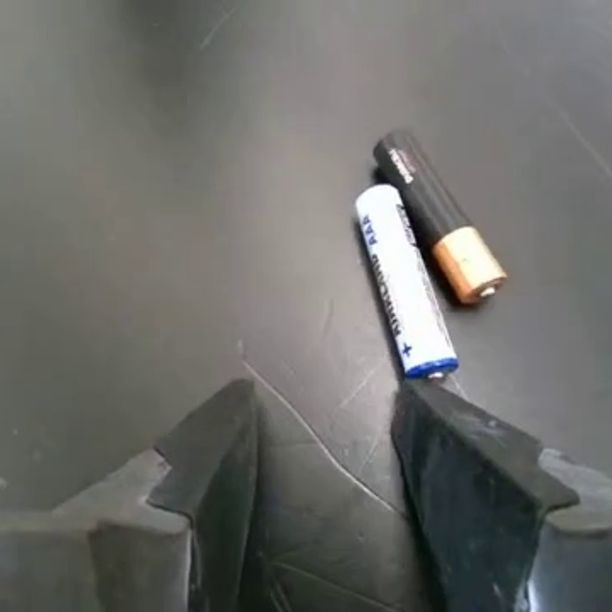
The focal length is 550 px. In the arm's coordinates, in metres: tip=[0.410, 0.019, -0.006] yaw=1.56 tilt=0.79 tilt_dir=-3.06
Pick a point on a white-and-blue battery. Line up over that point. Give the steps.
White-and-blue battery: at (413, 315)
Where the gripper would land: (326, 404)
Error right in the picture ≈ 0.016 m
Error up in the picture ≈ 0.013 m
Picture right, in the arm's axes = (cos(yaw), sin(yaw)) = (cos(1.56), sin(1.56)) = (0.011, 1.000)
Picture up, in the arm's axes = (-sin(yaw), cos(yaw)) = (-1.000, 0.011)
Move = error right × picture right + error up × picture up = 0.016 × (0.011, 1.000) + 0.013 × (-1.000, 0.011) = (-0.013, 0.016) m
Target = tip + move = (0.410, 0.019) + (-0.013, 0.016) = (0.397, 0.035) m
Length of the move = √((-0.013)² + 0.016²) = 0.021 m
Lined up before the move (within 0.02 m)? 0.021 ≥ 0.02, so no
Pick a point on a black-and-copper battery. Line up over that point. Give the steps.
Black-and-copper battery: at (447, 235)
Where the gripper would land: (326, 404)
Error right in the picture ≈ 0.025 m
Error up in the picture ≈ 0.030 m
Picture right, in the arm's axes = (cos(yaw), sin(yaw)) = (cos(1.56), sin(1.56)) = (0.011, 1.000)
Picture up, in the arm's axes = (-sin(yaw), cos(yaw)) = (-1.000, 0.011)
Move = error right × picture right + error up × picture up = 0.025 × (0.011, 1.000) + 0.030 × (-1.000, 0.011) = (-0.030, 0.025) m
Target = tip + move = (0.410, 0.019) + (-0.030, 0.025) = (0.380, 0.044) m
Length of the move = √((-0.030)² + 0.025²) = 0.039 m
Lined up before the move (within 0.02 m)? 0.039 ≥ 0.02, so no
